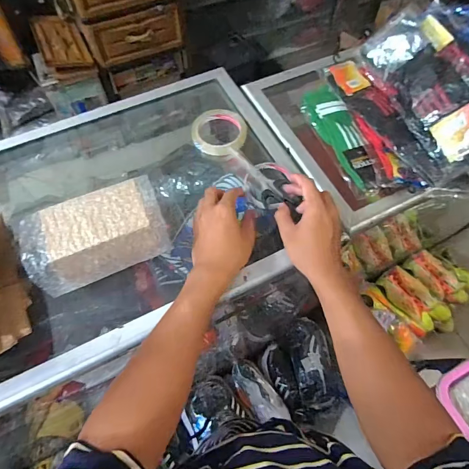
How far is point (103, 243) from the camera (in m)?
0.423
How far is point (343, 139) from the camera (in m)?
0.590
